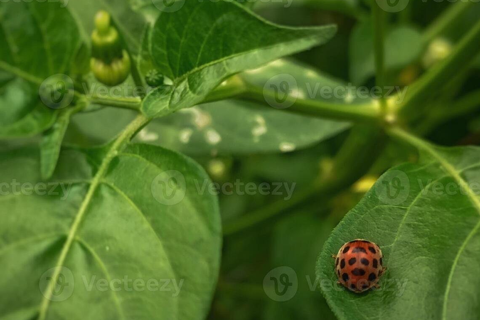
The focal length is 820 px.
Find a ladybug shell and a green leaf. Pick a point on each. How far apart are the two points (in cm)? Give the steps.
Ladybug shell: at (359, 265), depth ≈ 9.7 cm
Green leaf: at (54, 142), depth ≈ 11.7 cm
Offset across the image ≈ 4.4 cm
Depth offset = 11.7 - 9.7 = 2.0 cm
Total distance = sqrt(offset across the image^2 + depth offset^2) = sqrt(4.4^2 + 2.0^2) = 4.8 cm
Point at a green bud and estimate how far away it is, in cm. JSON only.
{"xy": [112, 70], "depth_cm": 11.3}
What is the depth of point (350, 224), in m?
0.102
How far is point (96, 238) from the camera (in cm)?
10.9
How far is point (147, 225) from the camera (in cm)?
10.9
